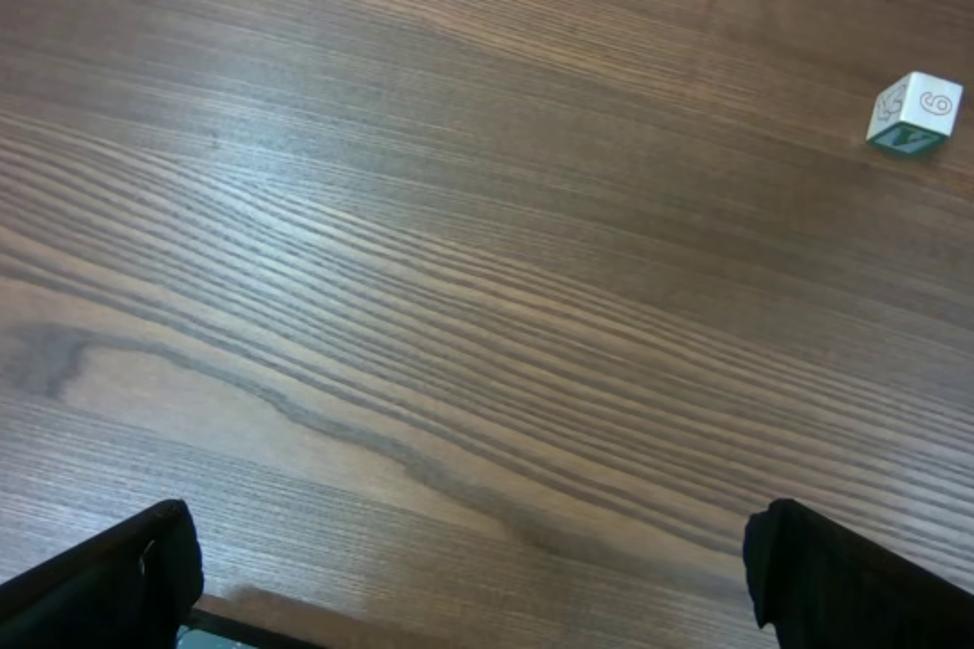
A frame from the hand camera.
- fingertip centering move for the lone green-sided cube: 23.6 cm to the right; 3.9 cm up
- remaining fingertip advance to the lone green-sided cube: 26.5 cm
